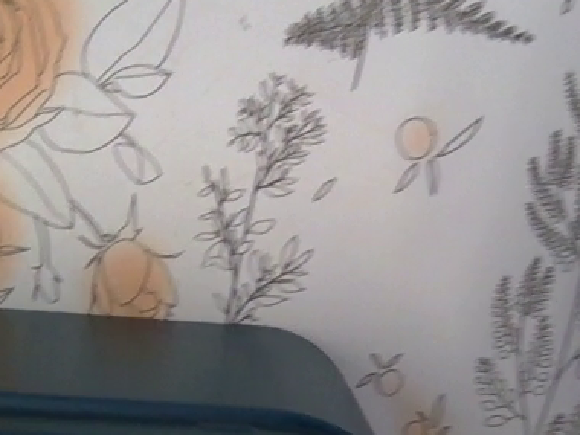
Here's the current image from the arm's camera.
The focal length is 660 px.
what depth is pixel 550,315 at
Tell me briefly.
That's 14.0cm.

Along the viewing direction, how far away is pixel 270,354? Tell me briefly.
It's 11.7cm away.

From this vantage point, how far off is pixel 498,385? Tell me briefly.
I'd say 14.0cm.

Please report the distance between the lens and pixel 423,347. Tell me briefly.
Roughly 13.8cm from the viewpoint.

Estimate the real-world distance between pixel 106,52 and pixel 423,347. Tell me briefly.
Roughly 8.8cm in a straight line.

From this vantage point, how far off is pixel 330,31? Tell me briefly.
The camera is 13.3cm from pixel 330,31.

